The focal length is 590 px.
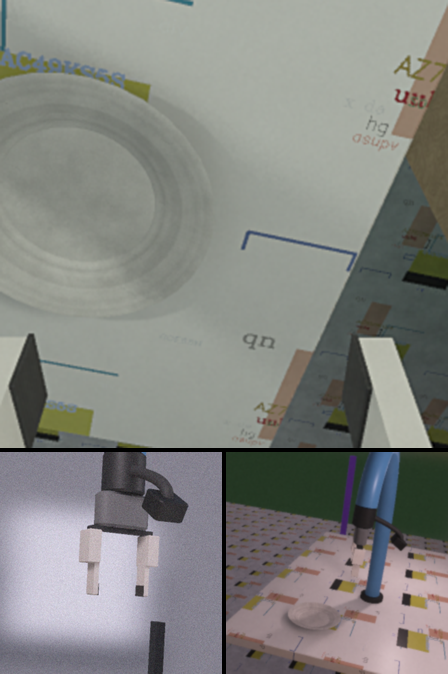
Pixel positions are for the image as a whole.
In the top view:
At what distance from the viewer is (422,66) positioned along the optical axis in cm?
32.3

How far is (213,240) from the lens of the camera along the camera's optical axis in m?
0.391

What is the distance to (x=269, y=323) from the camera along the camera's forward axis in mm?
432

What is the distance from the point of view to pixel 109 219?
37.8cm

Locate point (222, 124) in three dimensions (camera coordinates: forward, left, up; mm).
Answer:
(344, 1, 58)

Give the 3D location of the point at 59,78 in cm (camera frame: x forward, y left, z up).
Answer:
(31.0, 8.7, 7.7)

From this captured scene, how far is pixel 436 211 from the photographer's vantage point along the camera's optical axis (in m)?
1.015

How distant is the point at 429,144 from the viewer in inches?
43.23

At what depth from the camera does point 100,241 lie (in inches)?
15.30

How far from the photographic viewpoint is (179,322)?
0.433 metres
